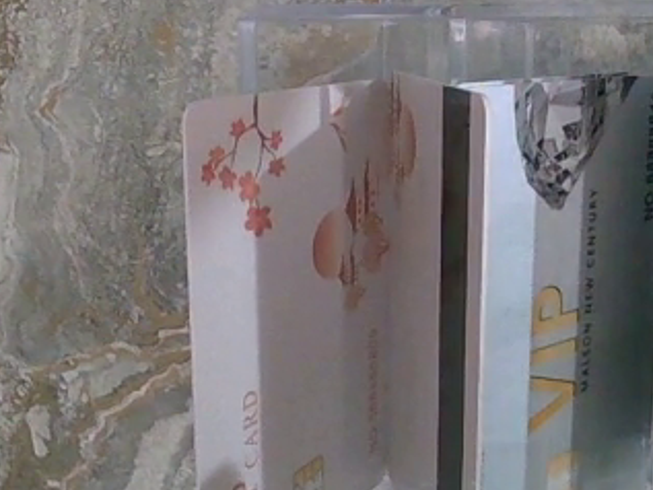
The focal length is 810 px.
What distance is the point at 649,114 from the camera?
0.148m

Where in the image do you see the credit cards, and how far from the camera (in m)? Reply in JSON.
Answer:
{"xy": [320, 332], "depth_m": 0.150}

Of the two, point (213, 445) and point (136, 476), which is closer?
point (213, 445)

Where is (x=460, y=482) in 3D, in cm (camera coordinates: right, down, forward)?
(2.1, 3.6, 13.0)

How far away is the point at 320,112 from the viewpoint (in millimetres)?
140

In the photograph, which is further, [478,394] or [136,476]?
[136,476]

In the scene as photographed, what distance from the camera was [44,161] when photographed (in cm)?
21.7

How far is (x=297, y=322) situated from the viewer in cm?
14.4

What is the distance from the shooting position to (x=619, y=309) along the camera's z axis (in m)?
0.155

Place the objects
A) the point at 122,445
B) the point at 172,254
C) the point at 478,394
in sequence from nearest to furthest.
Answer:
1. the point at 478,394
2. the point at 172,254
3. the point at 122,445

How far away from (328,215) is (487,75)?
0.187 ft

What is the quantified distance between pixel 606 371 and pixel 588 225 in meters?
0.030

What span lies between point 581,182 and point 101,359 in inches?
5.67

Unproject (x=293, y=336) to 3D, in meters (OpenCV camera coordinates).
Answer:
(-0.006, 0.016, 0.144)

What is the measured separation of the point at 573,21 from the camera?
0.170 m

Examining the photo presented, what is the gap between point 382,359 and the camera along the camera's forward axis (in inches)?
6.63

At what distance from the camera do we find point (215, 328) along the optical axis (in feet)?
0.421

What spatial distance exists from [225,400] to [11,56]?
0.129m

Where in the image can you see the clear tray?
(569, 9)
